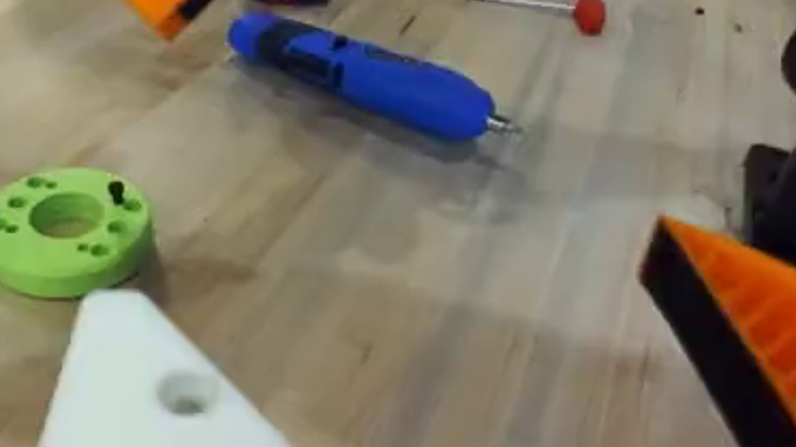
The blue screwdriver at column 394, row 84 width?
1.7 in.
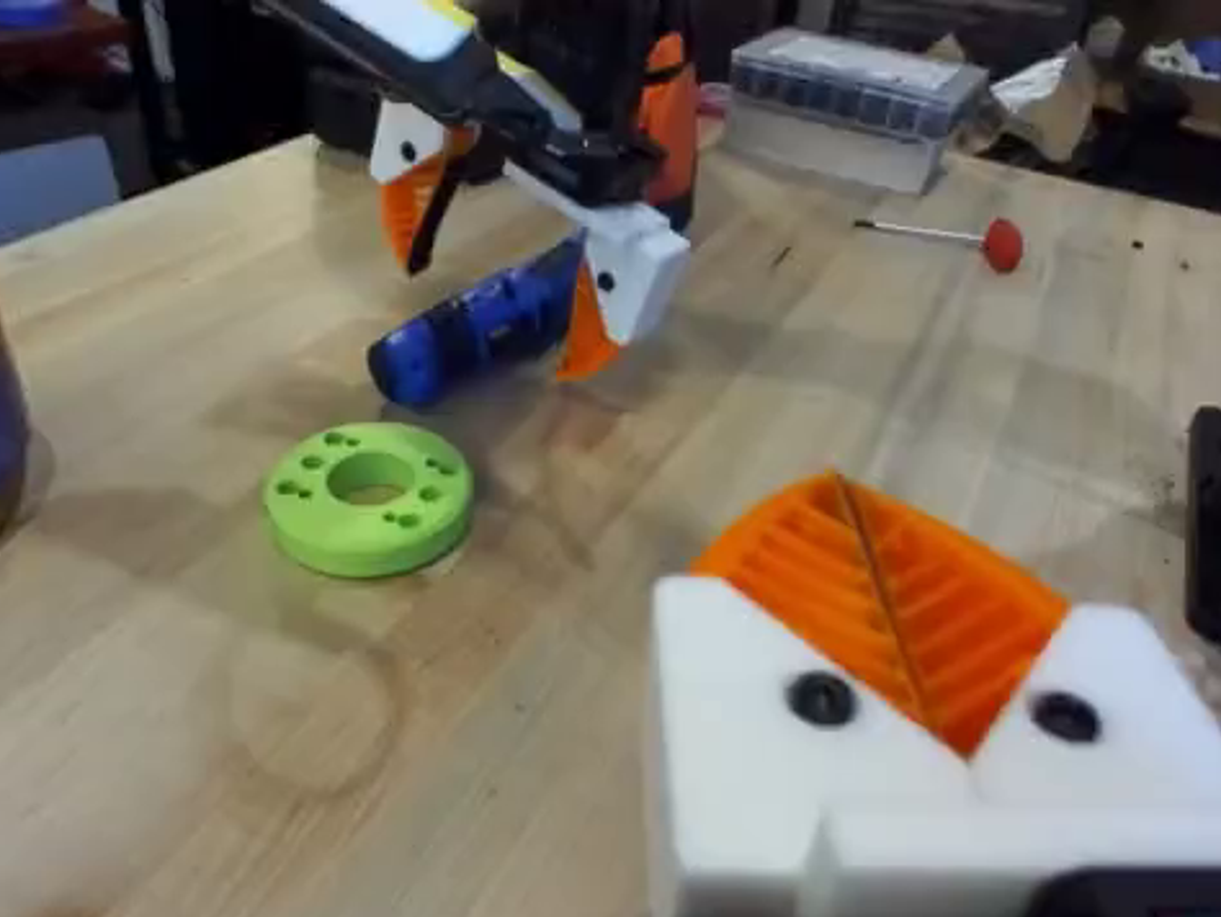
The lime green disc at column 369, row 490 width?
3.4 in.
